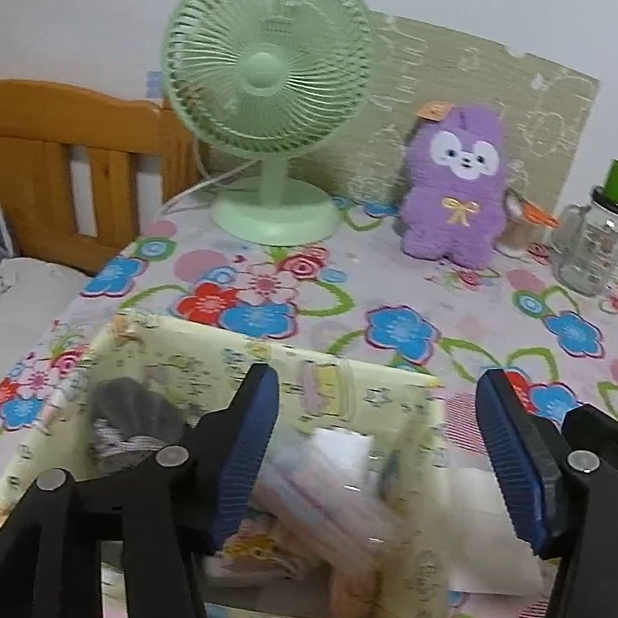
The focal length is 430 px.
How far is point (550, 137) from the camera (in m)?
0.594
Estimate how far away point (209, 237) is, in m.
0.492
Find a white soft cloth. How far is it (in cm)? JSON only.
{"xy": [27, 296], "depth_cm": 43.8}
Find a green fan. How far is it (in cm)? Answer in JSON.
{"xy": [269, 42], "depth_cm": 34.5}
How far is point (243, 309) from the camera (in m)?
0.399
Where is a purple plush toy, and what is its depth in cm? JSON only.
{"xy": [452, 210], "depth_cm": 52.2}
